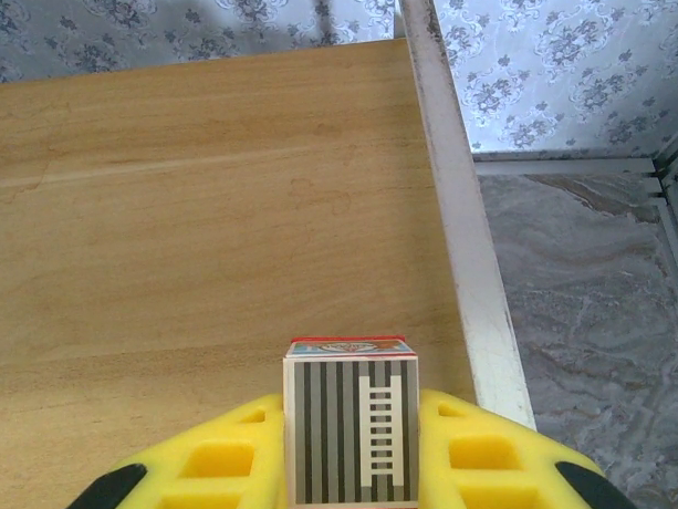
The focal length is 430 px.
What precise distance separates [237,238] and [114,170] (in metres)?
0.06

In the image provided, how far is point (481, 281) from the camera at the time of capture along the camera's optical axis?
0.356ft

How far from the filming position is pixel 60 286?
14.4cm

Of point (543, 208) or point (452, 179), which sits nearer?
point (452, 179)

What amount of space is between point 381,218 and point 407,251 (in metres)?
0.01

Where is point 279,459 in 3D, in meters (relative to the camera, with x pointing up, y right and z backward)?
(-0.031, -0.009, -0.065)

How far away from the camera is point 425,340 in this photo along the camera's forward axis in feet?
0.42

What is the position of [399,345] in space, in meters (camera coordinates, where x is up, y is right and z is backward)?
(-0.019, 0.012, -0.088)

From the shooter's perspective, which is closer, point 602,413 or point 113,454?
point 113,454

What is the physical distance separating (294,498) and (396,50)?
0.542 ft

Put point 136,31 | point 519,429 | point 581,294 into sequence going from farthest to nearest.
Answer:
point 581,294 > point 136,31 > point 519,429

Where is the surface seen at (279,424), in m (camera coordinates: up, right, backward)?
(-0.030, -0.011, -0.076)

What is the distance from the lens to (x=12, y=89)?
0.603 ft

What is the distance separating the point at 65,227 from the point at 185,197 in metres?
0.04

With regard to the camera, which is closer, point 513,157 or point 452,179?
point 452,179

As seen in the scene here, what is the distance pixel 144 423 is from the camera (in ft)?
0.41

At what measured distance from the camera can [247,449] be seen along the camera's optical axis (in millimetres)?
71

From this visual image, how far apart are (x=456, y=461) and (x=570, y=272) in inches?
18.55

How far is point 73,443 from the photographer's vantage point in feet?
0.41

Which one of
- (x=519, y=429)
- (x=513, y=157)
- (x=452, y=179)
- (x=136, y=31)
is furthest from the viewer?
(x=513, y=157)

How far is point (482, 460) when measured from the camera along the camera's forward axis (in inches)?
2.83

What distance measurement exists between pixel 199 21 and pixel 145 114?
27.0 cm

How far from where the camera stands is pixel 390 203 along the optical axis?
0.15m
